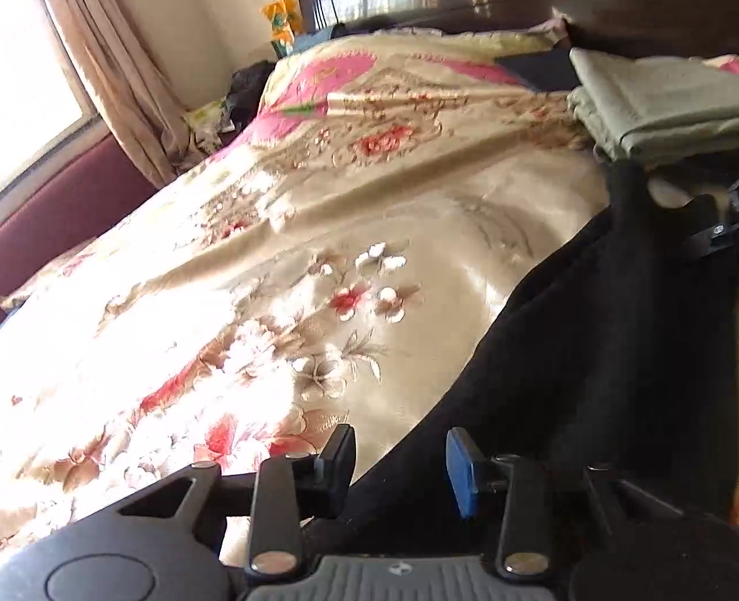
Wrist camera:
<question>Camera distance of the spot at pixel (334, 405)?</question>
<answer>26.1 cm</answer>
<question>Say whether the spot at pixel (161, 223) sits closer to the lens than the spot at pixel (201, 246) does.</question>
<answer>no</answer>
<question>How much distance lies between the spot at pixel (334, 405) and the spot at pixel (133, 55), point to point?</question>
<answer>221.5 cm</answer>
